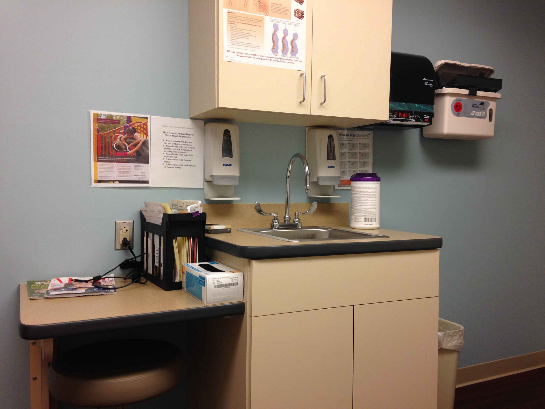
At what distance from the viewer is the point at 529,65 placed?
2.78 meters

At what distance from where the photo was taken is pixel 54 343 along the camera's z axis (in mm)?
1416

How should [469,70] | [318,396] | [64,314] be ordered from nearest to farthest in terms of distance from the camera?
[64,314], [318,396], [469,70]

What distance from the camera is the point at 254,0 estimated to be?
1.61 metres

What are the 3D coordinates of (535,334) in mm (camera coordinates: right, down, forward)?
(1768, 872, 2887)

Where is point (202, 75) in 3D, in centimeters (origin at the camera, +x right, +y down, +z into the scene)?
(-28, -52, 173)

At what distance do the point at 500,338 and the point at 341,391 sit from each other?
1.76m

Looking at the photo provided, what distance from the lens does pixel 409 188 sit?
2.45 m

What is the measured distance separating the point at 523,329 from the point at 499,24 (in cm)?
197

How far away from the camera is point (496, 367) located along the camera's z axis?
2.73m

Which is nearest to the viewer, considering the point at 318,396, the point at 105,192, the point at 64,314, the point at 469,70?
the point at 64,314

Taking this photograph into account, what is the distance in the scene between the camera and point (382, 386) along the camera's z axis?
1.60m

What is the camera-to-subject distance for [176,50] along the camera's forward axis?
186 centimetres

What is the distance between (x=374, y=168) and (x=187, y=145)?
3.40 ft

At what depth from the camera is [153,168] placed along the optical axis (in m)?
1.83

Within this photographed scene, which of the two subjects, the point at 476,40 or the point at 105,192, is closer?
the point at 105,192

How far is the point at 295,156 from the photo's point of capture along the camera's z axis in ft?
6.48

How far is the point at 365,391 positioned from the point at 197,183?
1.09 meters

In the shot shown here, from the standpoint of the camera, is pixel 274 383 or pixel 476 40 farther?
pixel 476 40

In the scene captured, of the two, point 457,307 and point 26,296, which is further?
point 457,307

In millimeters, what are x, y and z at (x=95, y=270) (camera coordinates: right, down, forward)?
(-720, 270, 1748)

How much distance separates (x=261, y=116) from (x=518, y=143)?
6.17ft

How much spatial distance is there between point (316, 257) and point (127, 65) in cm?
111
